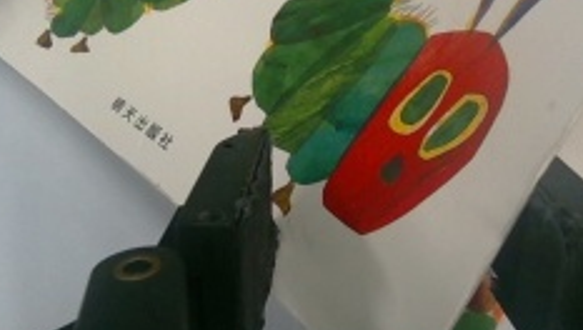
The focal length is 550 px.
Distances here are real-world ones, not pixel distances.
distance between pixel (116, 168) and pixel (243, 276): 10 cm
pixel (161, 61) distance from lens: 15 cm
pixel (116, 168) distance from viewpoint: 16 cm
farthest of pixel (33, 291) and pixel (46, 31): Pixel (46, 31)
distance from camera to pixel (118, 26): 16 cm
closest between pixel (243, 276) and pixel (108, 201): Pixel (243, 276)
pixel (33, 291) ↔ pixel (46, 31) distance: 8 cm
